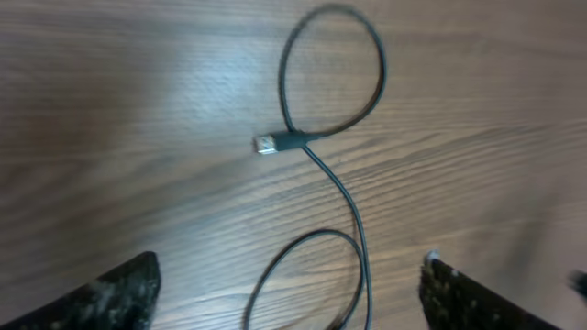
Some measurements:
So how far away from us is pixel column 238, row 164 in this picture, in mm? 235 mm
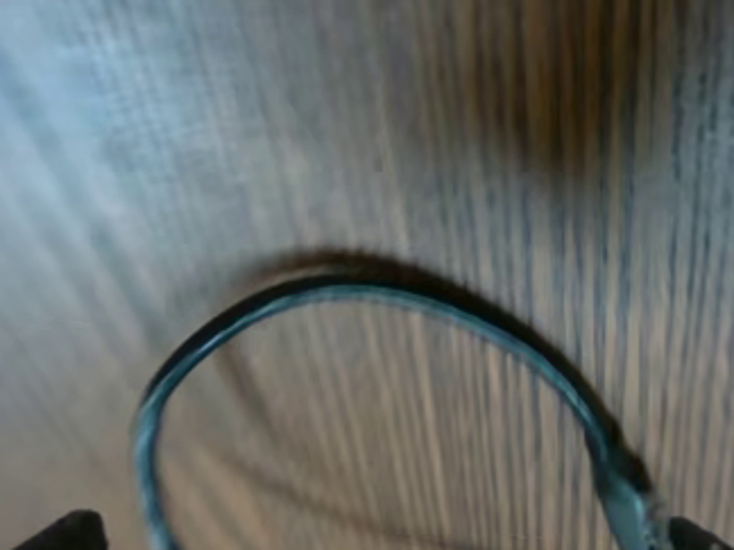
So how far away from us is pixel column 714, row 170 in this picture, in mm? 115 mm
